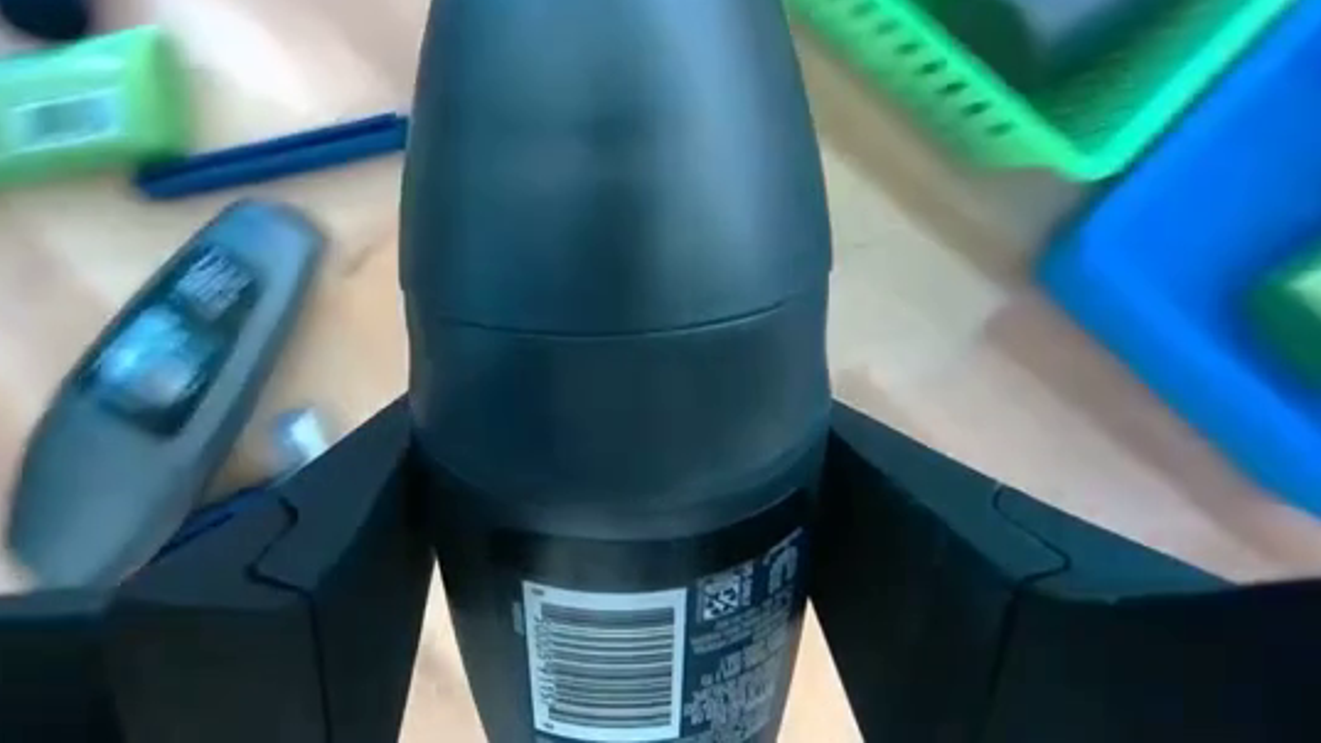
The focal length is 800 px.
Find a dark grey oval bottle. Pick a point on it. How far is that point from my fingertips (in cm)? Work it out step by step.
Where the fingertips would meet: pixel (629, 437), depth ≈ 10.9 cm
Dark grey oval bottle: pixel (616, 180), depth ≈ 6.9 cm
Forward = object depth − fingertip depth = 6.9 − 10.9 = -4.0 cm
Right of the fingertips ≈ -0.5 cm
Down from the fingertips ≈ -2.9 cm
Straight-line distance = √(forward² + right² + down²) = √((-4.0)² + (-0.5)² + (-2.9)²) = 5.0 cm
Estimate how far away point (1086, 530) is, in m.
0.066
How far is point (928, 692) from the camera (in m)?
0.071
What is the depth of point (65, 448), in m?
0.198
